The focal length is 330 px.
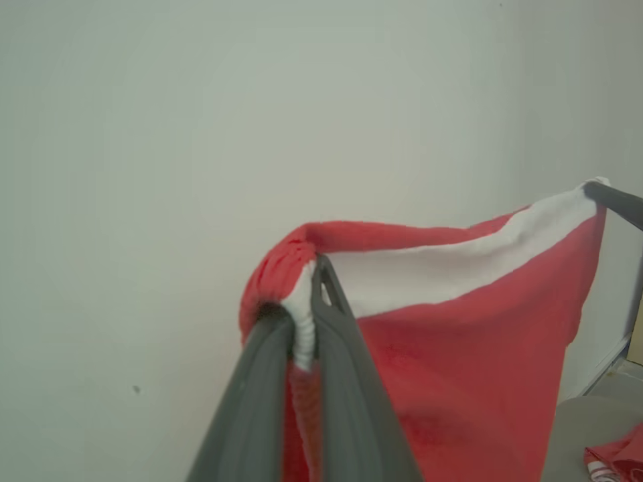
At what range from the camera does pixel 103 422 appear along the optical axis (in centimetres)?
25.0

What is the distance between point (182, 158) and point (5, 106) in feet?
0.416

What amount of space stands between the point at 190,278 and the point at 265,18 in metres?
0.255

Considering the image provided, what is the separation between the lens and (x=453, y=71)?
0.448 m

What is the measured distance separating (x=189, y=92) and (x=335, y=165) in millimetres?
170

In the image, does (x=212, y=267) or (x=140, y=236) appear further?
(x=212, y=267)

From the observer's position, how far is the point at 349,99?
375mm

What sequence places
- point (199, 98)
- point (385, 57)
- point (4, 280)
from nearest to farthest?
point (4, 280)
point (199, 98)
point (385, 57)

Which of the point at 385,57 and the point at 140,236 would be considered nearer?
the point at 140,236

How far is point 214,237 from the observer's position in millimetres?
304

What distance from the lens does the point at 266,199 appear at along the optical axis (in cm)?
33.9

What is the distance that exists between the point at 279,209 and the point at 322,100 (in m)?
0.126

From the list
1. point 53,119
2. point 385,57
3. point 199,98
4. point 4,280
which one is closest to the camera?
point 4,280

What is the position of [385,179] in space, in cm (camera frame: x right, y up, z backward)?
(8.1, 7.8, -42.8)

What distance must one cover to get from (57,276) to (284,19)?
0.308 m

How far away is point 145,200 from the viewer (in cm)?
26.6

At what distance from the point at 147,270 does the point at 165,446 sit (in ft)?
0.553

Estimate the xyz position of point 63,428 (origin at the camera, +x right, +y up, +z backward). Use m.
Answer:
(-0.206, -0.150, -0.233)

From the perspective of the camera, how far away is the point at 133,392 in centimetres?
26.2

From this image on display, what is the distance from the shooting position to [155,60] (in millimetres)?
265

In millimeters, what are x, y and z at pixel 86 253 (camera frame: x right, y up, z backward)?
(-180, -9, -236)

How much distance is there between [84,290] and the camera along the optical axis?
9.32 inches

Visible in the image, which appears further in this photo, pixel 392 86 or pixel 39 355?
pixel 392 86
